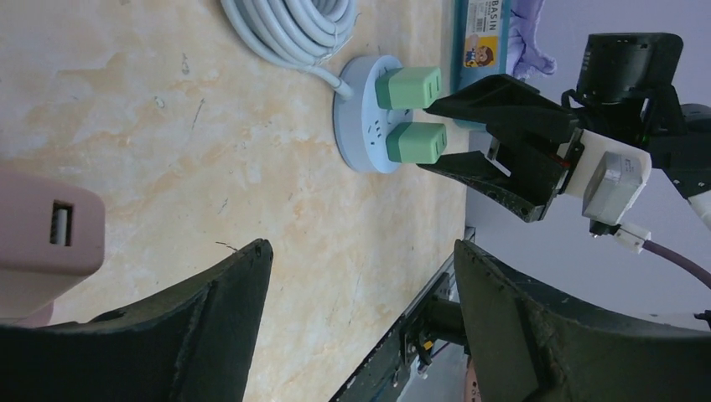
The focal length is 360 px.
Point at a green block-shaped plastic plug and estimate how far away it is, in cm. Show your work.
Location: (416, 141)
Edges: (386, 143), (446, 143)
Span in pixels = 446 - 386 = 60 px
Physical span ≈ 5.6 cm
Distance from the camera = focal length · physical span / span in pixels = 360 · 5.6 / 60 = 33.6 cm
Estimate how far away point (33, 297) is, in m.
0.094
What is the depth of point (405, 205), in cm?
47.0
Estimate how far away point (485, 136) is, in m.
0.770
